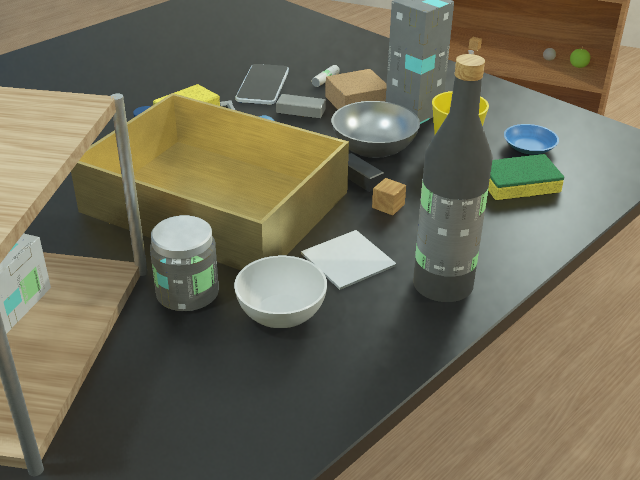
Q1. Any idea how far the sponge @ (x=524, y=177) is from the tile @ (x=348, y=259)? I need it in metres. Leave out the unit.
A1. 0.3

Q2. From where this photo was taken, how far away is the surface at (x=167, y=80)? I need it in metres. Leave out the unit.
A2. 1.5

Q3. I'd like the distance from the camera to the tile @ (x=348, y=259). I need it in metres. Leave out the unit.
A3. 1.1

Q4. please estimate depth for the surface at (x=268, y=195)
I need it in metres. Leave out the unit.
A4. 1.2

